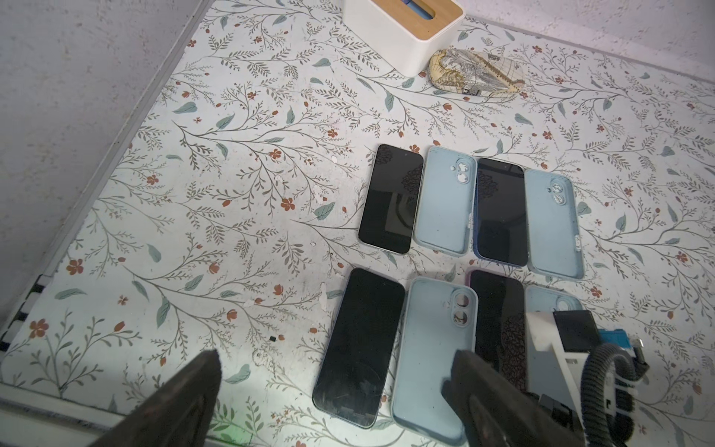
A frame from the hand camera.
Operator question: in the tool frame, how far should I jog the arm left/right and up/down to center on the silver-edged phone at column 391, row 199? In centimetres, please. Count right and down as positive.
(6.9, 4.0)
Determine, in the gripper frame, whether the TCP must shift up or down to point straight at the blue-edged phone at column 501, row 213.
down
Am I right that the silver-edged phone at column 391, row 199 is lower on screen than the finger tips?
no
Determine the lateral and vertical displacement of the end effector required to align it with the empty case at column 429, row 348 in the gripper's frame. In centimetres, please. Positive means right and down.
(10.4, 16.8)
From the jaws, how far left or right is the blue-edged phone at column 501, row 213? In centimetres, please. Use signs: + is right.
22.4
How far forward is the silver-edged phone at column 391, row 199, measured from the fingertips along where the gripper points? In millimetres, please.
254
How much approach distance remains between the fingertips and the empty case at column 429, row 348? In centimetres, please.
13.5
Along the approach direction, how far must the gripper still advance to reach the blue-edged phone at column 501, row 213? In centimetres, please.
25.3
